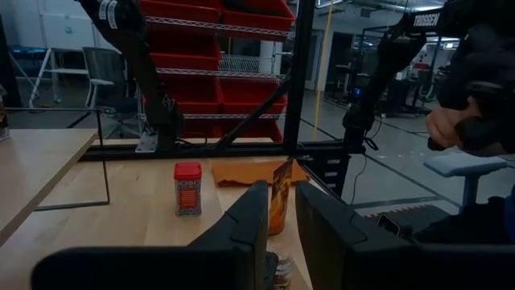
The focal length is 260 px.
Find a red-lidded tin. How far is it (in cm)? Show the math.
Position in the image: (188, 169)
Edges: (187, 163), (187, 215)
Apparent size = 215 - 163 = 52 px
Real size ~ 9.2 cm
Distance = focal length * real size / apparent size = 260 * 9.2 / 52 = 46.0 cm
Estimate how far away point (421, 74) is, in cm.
452.1
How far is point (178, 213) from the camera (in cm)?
45.7
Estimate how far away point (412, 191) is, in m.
2.41
